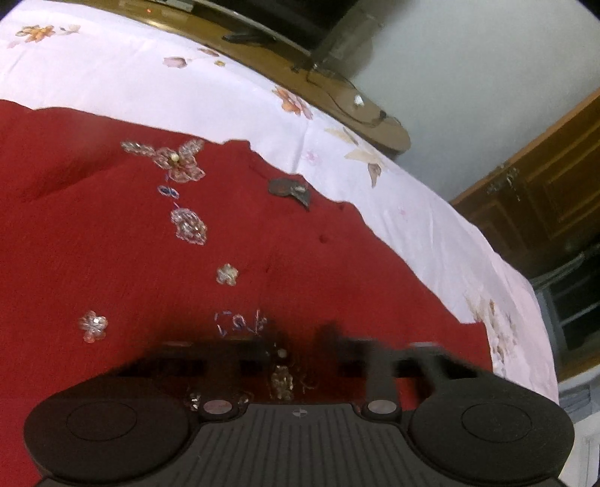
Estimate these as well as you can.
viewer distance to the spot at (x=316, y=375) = 6 in
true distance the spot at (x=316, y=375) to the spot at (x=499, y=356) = 16 in
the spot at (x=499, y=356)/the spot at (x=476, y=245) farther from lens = the spot at (x=476, y=245)
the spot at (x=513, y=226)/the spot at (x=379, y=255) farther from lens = the spot at (x=513, y=226)
